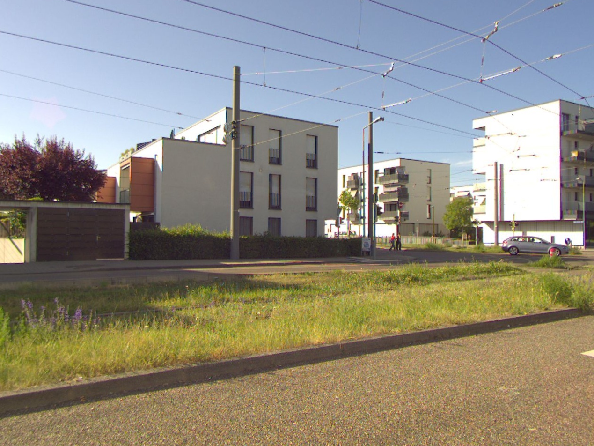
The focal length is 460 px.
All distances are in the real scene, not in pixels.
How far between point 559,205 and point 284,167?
40.0 m

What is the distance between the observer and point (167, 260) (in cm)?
2019

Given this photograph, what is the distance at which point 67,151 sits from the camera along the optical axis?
27.7 meters

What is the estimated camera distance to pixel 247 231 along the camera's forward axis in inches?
1011

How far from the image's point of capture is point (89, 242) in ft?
66.3

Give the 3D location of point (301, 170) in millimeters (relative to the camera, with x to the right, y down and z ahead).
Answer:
(210, -3510, 32587)

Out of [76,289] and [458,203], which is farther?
[458,203]

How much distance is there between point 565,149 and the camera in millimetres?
58253

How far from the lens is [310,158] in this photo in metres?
33.4

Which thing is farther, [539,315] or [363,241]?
[363,241]

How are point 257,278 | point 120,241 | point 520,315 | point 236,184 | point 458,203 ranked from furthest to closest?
1. point 458,203
2. point 236,184
3. point 120,241
4. point 257,278
5. point 520,315

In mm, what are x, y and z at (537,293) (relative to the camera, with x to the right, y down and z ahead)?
(4426, 1273, 9193)

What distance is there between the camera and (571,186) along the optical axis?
58576 mm

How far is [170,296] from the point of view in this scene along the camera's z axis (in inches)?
371

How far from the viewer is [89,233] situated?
20.3 m

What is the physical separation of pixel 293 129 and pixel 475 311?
26.1 meters

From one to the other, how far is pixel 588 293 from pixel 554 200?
2066 inches

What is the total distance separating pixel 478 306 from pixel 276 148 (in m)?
24.8

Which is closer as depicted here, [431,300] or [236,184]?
[431,300]

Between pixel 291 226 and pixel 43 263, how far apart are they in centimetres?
1768

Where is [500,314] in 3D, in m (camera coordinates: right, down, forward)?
(3.07, 1.34, 7.48)

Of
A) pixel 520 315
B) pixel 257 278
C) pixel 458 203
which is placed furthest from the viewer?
pixel 458 203

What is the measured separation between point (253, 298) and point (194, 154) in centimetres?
1957
